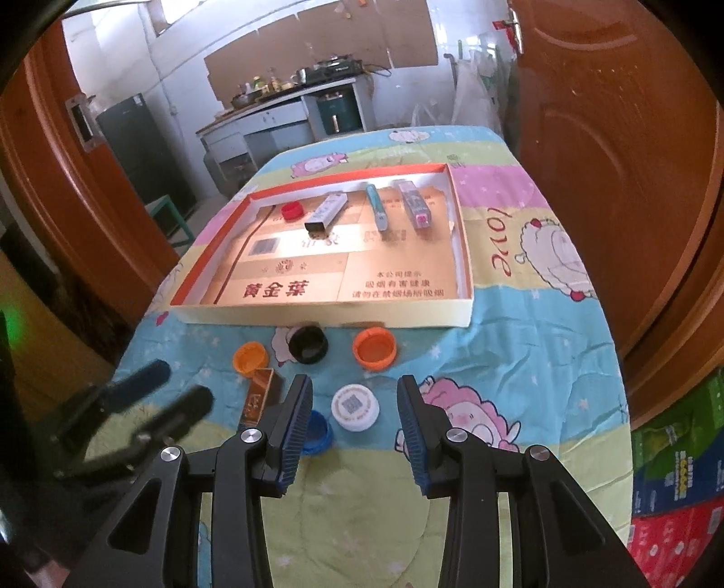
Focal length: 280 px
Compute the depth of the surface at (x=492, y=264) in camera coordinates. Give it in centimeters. 23.2 centimeters
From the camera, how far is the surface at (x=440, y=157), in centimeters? 40.2 centimeters
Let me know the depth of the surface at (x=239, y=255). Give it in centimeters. 33.1 centimeters
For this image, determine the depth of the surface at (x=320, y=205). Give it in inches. 13.3 inches
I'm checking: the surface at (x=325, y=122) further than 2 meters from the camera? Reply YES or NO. NO
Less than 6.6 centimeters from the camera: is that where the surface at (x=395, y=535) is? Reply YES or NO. NO
